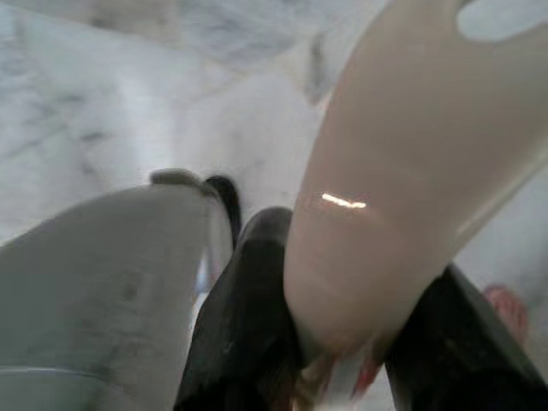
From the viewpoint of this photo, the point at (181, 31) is 59 cm away.
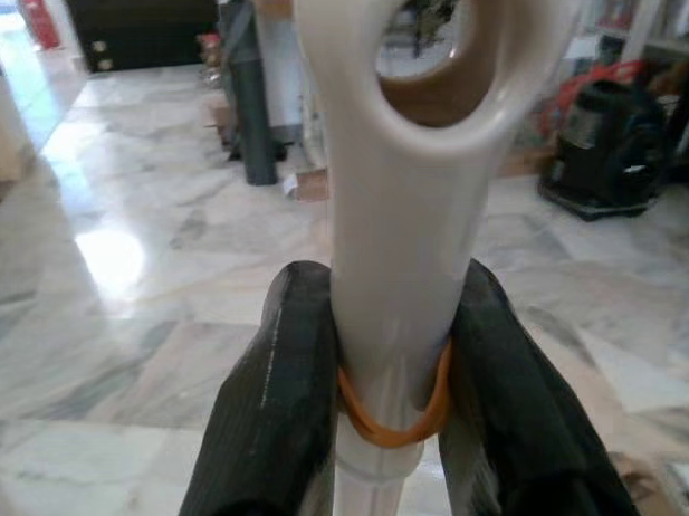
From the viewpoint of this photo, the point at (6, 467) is 90 cm away.
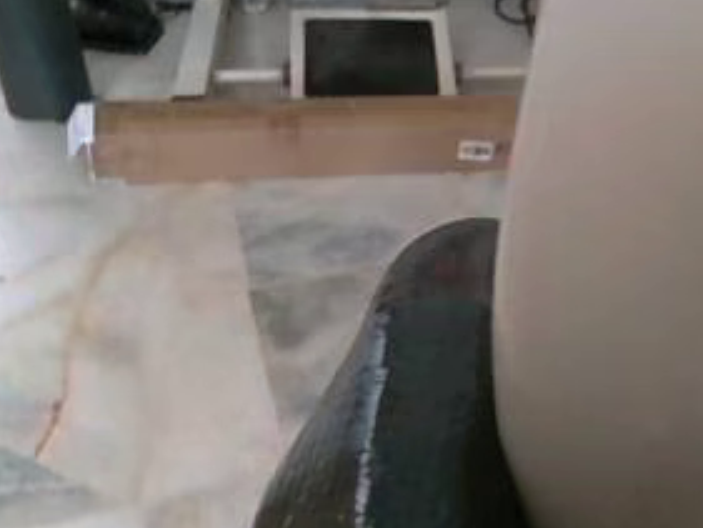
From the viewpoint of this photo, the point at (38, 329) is 125 cm away.
